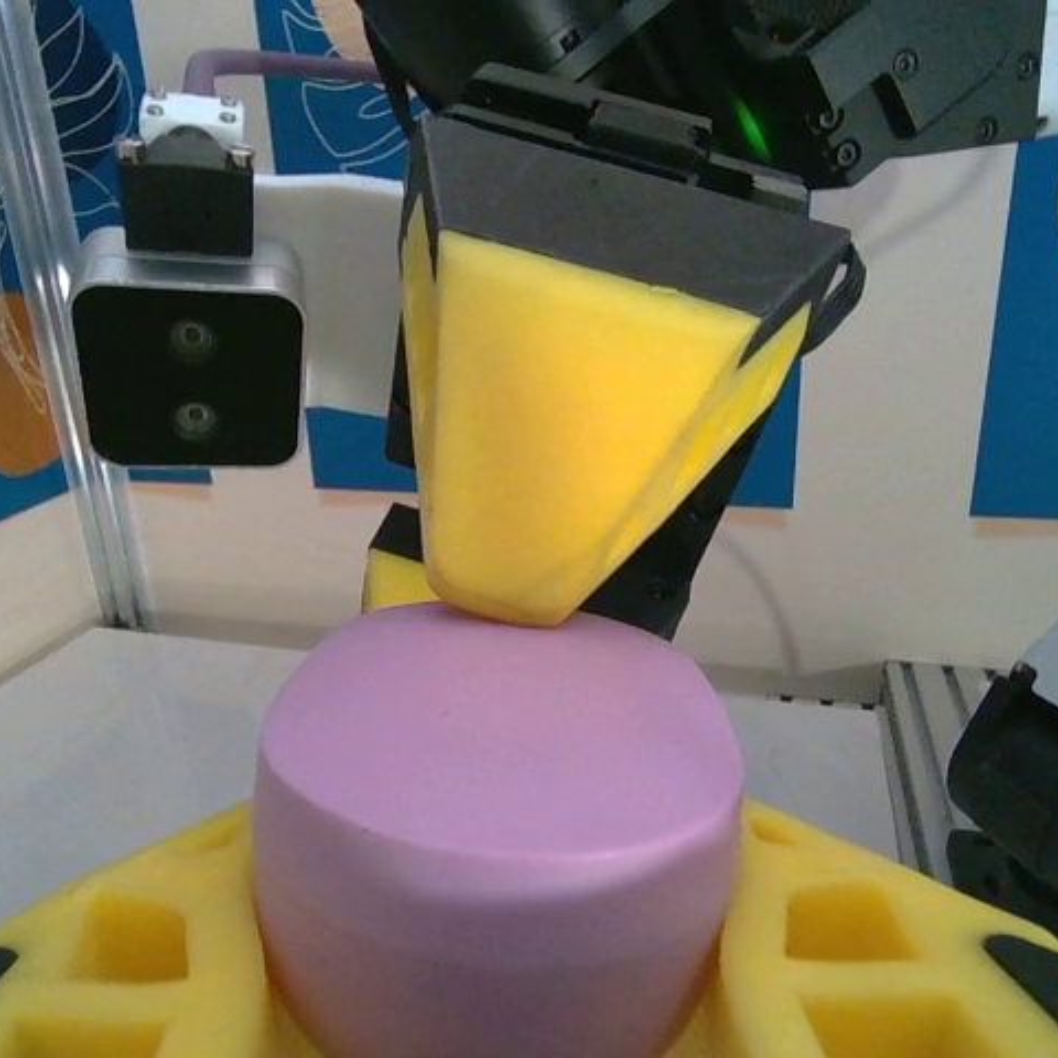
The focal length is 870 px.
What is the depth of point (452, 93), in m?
0.201
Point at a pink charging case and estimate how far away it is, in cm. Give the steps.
Position in the image: (494, 805)
Endpoints: (254, 830), (739, 830)
Size in the image = 739 - 254 = 485 px
Real size ≈ 3.5 cm
Depth = focal length * real size / size in the image = 870 * 3.5 / 485 = 6.3 cm
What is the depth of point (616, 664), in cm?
8.1
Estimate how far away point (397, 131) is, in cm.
67.2
